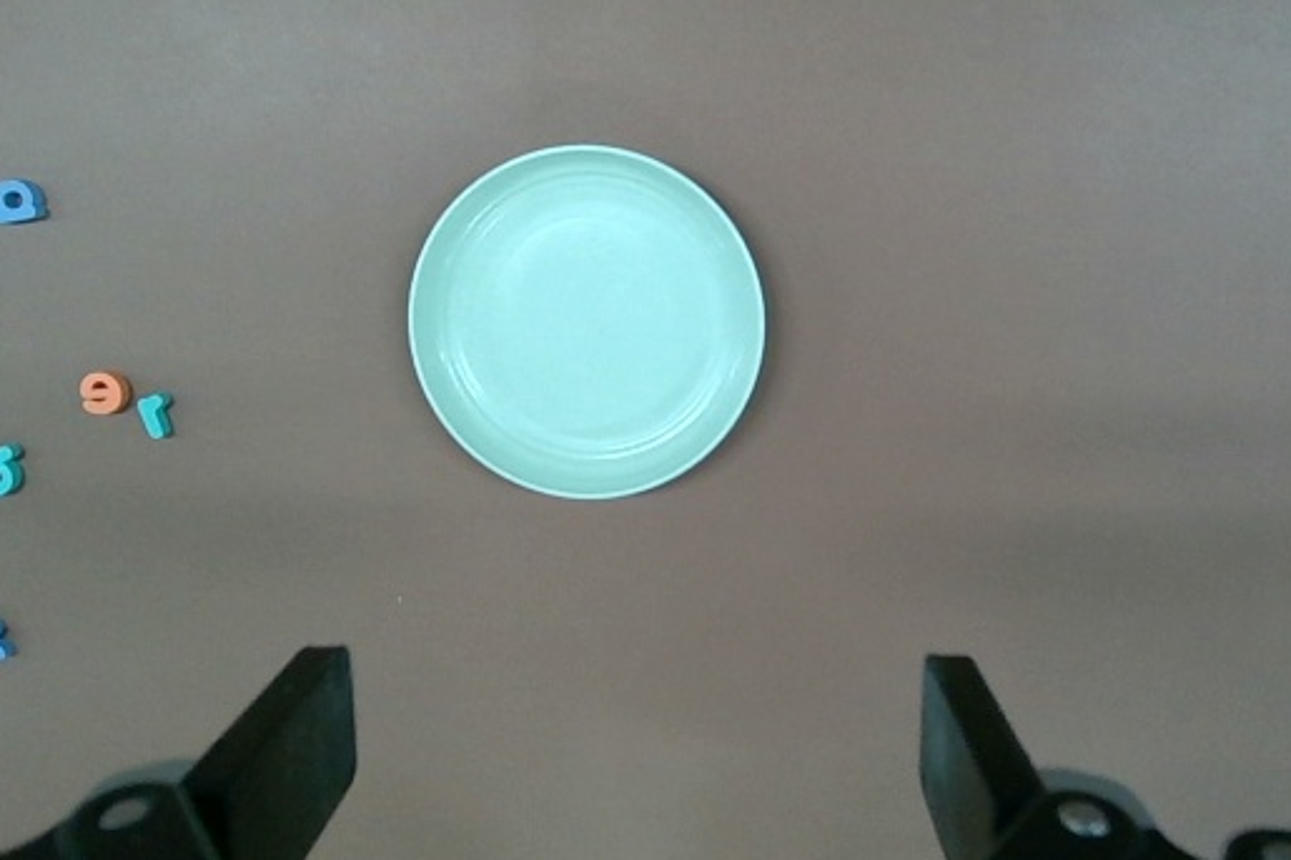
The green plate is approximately 20 cm in width.
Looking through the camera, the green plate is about 56 cm away.
